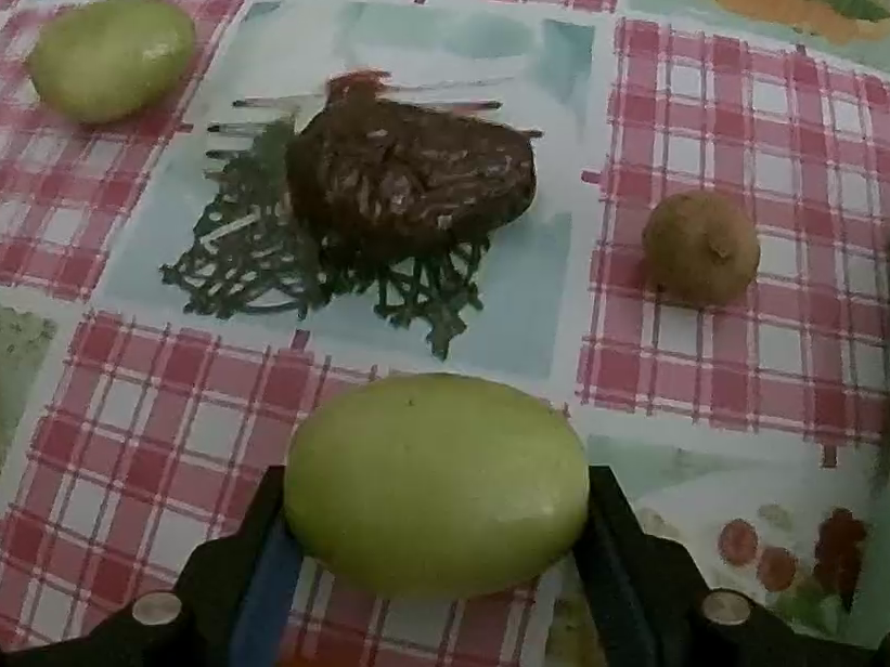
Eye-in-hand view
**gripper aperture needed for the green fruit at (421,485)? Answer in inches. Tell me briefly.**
The breadth of the green fruit at (421,485) is about 1.9 inches.

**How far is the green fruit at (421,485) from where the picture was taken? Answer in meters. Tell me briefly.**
The distance from the camera to the green fruit at (421,485) is 0.097 meters.

